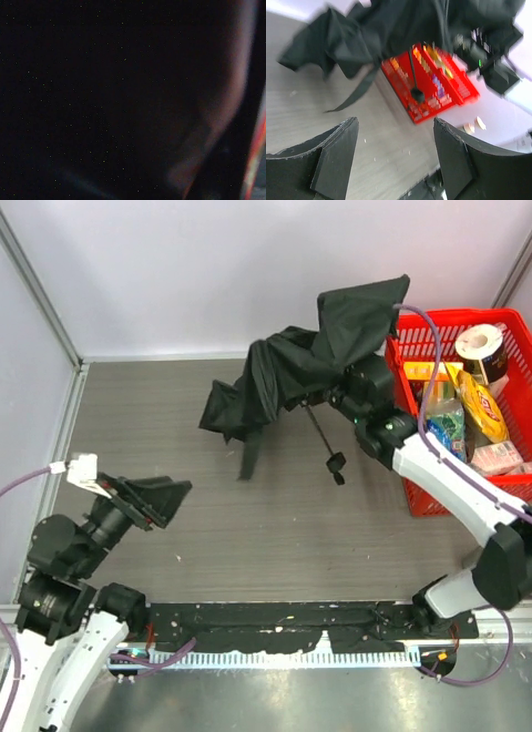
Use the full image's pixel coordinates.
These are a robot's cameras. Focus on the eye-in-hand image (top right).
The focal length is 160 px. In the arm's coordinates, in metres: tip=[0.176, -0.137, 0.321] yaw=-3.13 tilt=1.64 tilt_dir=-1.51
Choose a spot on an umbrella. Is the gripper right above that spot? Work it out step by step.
Umbrella: pixel (390, 29)
Going straight down, the gripper lands at: (297, 196)
Offset right in the image ≈ -0.009 m, ignoring height (the point only appears right of the landing spot because of the viewpoint)
Offset up in the image ≈ 0.204 m
Image right, in the arm's axes = (cos(yaw), sin(yaw)) = (cos(-3.13), sin(-3.13)) = (-1.000, -0.012)
Image up, in the arm's axes = (-sin(yaw), cos(yaw)) = (0.012, -1.000)
Move = offset right × image right + offset up × image up = -0.009 × (-1.000, -0.012) + 0.204 × (0.012, -1.000) = (0.011, -0.204) m
Target = tip + move = (0.176, -0.137) + (0.011, -0.204) = (0.187, -0.341) m
Length of the move = √(0.011² + (-0.204)²) = 0.204 m
Lined up (within 0.02 m)? 0.204 ≥ 0.02, so no
